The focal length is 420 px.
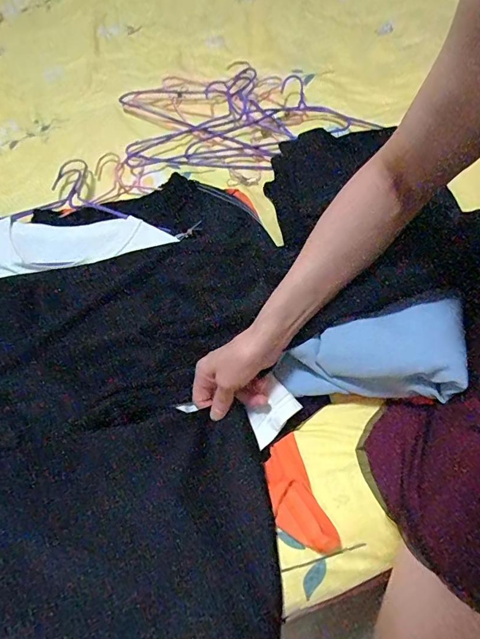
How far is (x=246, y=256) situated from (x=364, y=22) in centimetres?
79.5

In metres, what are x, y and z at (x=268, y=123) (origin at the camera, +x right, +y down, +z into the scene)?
(0.054, -0.370, 0.783)

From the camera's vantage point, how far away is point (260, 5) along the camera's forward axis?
3.401 ft

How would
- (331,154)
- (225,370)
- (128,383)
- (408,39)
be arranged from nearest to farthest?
(225,370), (128,383), (331,154), (408,39)

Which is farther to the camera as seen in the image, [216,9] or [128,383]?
[216,9]

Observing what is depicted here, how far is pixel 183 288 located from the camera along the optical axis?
1.949 feet

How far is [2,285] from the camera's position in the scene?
565 mm

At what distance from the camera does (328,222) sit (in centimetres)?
41.5

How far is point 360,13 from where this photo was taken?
1019mm

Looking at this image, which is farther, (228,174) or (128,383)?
(228,174)

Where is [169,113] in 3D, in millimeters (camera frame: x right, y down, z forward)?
(-144, -423, 854)

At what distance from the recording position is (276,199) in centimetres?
69.4

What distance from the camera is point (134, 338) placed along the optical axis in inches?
22.30

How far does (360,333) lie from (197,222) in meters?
0.309

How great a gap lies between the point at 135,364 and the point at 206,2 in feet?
3.426

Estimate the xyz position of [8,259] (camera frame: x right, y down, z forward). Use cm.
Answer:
(-33.7, -8.7, 61.1)

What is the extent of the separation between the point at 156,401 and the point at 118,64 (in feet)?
2.790

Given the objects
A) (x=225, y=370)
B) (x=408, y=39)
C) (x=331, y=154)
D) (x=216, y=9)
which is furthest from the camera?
(x=216, y=9)

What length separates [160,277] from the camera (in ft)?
1.941

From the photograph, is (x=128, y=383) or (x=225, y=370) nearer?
(x=225, y=370)

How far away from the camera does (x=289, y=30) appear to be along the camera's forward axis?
0.984 m

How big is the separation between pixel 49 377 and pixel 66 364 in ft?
0.088

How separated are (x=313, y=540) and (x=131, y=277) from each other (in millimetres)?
393
